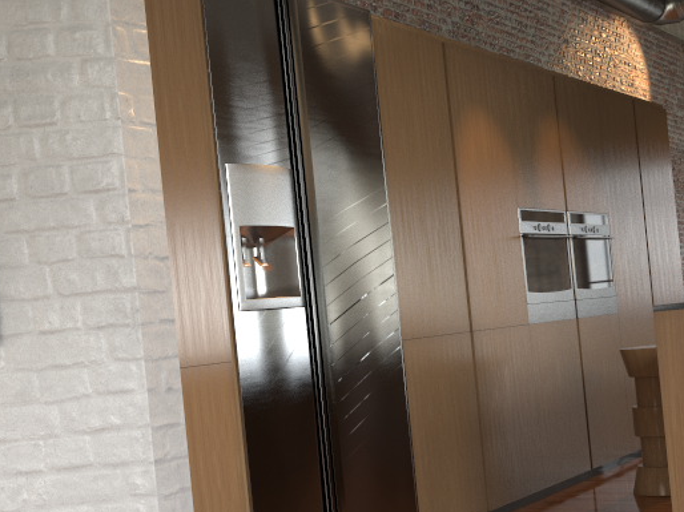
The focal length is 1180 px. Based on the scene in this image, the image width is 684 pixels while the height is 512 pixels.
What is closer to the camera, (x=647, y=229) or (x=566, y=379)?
(x=566, y=379)

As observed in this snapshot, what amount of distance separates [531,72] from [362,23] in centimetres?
235

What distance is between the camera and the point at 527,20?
11.1 m

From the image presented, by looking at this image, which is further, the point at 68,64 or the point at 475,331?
the point at 475,331

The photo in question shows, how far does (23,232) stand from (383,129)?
3327 millimetres

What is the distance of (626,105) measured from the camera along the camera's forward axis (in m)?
10.3

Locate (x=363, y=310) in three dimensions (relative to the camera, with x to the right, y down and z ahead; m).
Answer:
(0.11, 0.29, 6.27)

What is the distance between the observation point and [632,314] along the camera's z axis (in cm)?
989

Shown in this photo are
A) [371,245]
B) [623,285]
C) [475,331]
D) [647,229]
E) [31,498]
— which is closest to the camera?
[31,498]

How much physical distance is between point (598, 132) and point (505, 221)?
207 centimetres

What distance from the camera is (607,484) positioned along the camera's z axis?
845 cm

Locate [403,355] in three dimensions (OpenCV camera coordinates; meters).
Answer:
(0.34, 0.56, 6.57)

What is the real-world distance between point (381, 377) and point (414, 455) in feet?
1.83

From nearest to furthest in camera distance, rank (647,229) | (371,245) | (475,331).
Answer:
(371,245) < (475,331) < (647,229)

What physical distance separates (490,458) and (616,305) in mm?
2679

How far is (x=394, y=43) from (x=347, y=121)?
809 millimetres

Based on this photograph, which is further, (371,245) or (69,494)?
(371,245)

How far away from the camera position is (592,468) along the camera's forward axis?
8933 mm

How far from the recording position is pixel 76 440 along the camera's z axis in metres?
3.66

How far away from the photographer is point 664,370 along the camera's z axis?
16.8 feet

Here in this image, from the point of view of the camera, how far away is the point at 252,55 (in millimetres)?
5670

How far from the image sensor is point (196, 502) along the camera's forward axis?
16.3 feet

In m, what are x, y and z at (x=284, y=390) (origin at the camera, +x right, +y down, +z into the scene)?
(-0.27, 0.64, 5.57)
